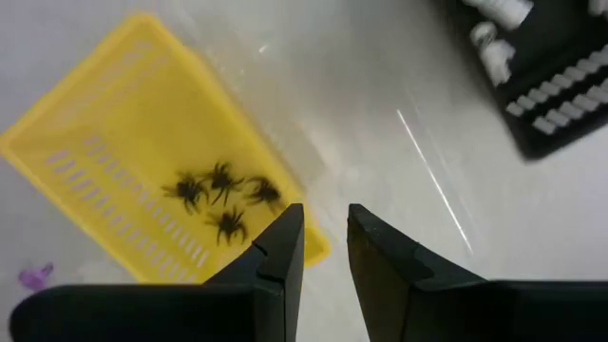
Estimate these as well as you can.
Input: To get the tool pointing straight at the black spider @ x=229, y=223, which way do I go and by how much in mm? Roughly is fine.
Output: Left: 65 mm, down: 62 mm
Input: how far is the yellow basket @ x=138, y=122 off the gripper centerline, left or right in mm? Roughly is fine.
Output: Left: 120 mm
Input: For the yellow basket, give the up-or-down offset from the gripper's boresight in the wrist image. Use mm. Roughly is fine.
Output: Up: 14 mm
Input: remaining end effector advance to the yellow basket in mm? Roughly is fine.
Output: 108 mm
